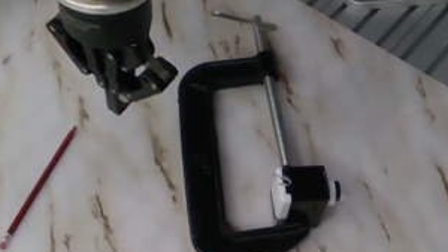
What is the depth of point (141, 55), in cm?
58.1
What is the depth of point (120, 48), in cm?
58.5
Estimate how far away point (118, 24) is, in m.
0.540
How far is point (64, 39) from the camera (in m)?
0.624
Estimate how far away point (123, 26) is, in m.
0.544
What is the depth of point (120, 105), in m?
0.669
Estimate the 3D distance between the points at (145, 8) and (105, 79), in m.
0.110
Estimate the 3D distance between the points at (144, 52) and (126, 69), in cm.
3.0
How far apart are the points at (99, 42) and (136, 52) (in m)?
0.036
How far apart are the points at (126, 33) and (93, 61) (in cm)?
7.7
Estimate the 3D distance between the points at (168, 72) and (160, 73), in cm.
0.7
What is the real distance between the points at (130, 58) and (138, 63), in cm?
0.7
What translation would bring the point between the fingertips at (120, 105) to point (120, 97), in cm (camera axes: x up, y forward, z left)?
0.5, -2.7, -0.6
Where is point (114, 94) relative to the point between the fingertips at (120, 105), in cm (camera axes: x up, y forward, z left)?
0.7, -3.4, -0.2
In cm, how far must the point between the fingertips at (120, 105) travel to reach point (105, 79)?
5.2
